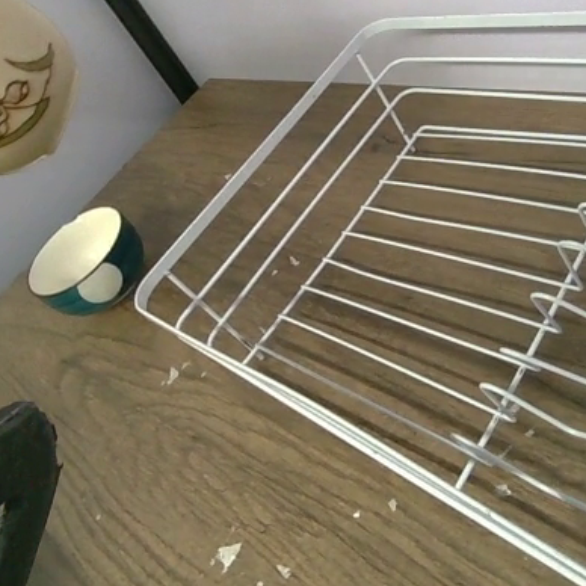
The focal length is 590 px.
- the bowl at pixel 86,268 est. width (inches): 4.2
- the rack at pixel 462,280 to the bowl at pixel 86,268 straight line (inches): 14.8
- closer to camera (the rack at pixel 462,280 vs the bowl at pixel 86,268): rack
